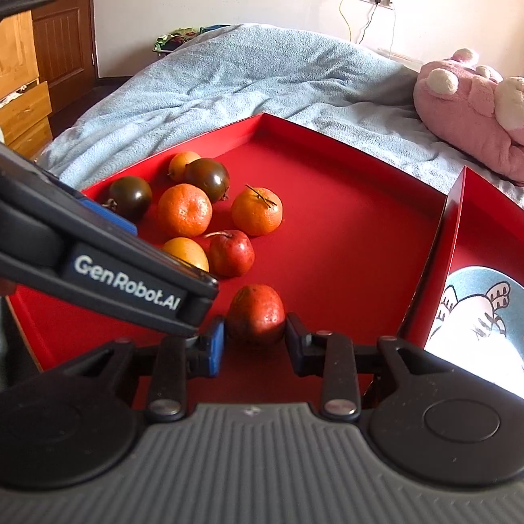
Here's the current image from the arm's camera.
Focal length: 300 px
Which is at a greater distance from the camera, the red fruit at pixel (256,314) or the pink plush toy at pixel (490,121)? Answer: The pink plush toy
